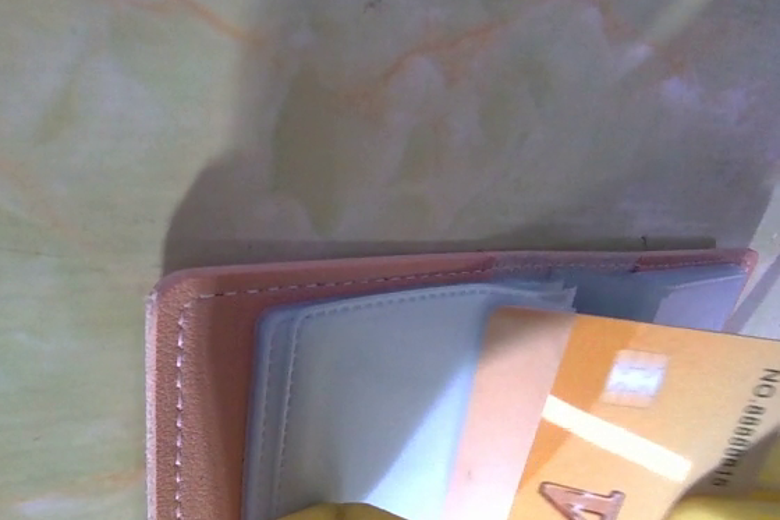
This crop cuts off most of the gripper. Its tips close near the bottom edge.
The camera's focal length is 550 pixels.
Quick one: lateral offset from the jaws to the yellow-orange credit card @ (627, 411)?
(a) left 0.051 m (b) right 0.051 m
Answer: (b)
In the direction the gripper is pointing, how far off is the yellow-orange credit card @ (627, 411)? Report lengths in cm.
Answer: 1.0 cm
